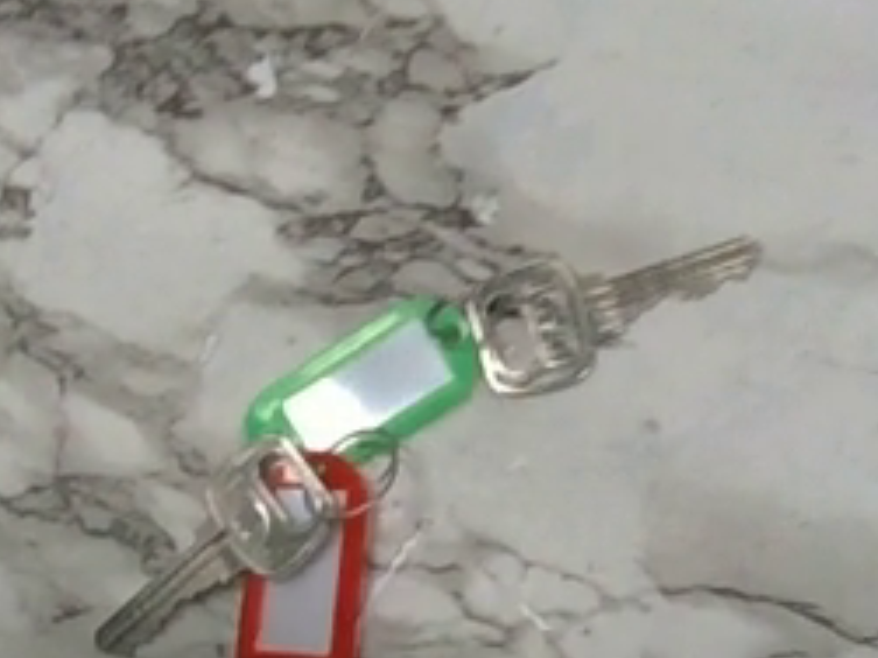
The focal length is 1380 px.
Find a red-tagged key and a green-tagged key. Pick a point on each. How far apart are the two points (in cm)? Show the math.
Red-tagged key: at (299, 621), depth ≈ 24.9 cm
Green-tagged key: at (407, 369), depth ≈ 25.7 cm
Gap in the image plane ≈ 5.0 cm
Depth gap = 25.7 − 24.9 = 0.8 cm
Straight-line distance = √(gap in the image plane² + depth gap²) = √(5.0² + 0.8²) = 5.1 cm
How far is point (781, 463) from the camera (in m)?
0.239
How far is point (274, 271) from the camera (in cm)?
26.6
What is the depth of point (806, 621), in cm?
23.3
